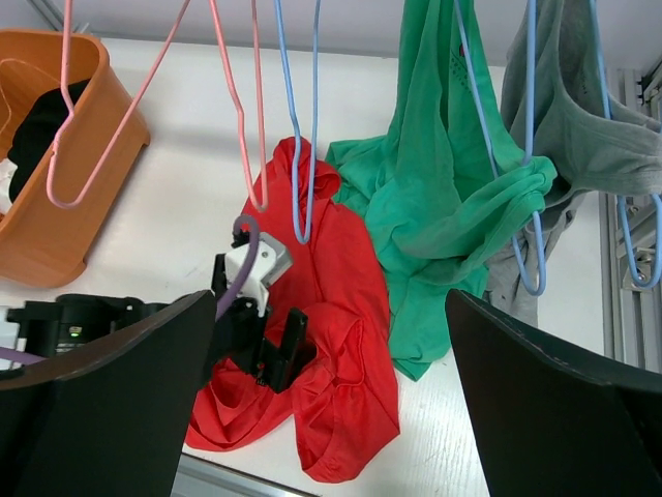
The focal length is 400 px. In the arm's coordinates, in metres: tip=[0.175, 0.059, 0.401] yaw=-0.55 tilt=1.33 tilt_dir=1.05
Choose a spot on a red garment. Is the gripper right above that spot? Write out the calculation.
Red garment: at (341, 401)
Spot straight below the gripper: (368, 399)
Offset right in the picture ≈ -0.032 m
Offset up in the picture ≈ -0.001 m
Picture right, in the arm's axes = (cos(yaw), sin(yaw)) = (cos(-0.55), sin(-0.55)) = (0.853, -0.523)
Picture up, in the arm's axes = (-sin(yaw), cos(yaw)) = (0.523, 0.853)
Move = offset right * picture right + offset up * picture up = -0.032 * (0.853, -0.523) + (-0.001) * (0.523, 0.853) = (-0.028, 0.016) m
Goal = tip + move = (0.175, 0.059) + (-0.028, 0.016) = (0.147, 0.075) m
Distance to move = sqrt((-0.028)^2 + 0.016^2) = 0.032 m
Lined up (within 0.02 m)? 0.032 >= 0.02, so no
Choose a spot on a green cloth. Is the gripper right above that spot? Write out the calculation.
Green cloth: at (421, 185)
Spot straight below the gripper: (368, 399)
Offset right in the picture ≈ 0.077 m
Offset up in the picture ≈ 0.247 m
Picture right, in the arm's axes = (cos(yaw), sin(yaw)) = (cos(-0.55), sin(-0.55)) = (0.853, -0.523)
Picture up, in the arm's axes = (-sin(yaw), cos(yaw)) = (0.523, 0.853)
Move = offset right * picture right + offset up * picture up = 0.077 * (0.853, -0.523) + 0.247 * (0.523, 0.853) = (0.195, 0.170) m
Goal = tip + move = (0.175, 0.059) + (0.195, 0.170) = (0.370, 0.229) m
Distance to move = sqrt(0.195^2 + 0.170^2) = 0.259 m
Lined up (within 0.02 m)? 0.259 >= 0.02, so no
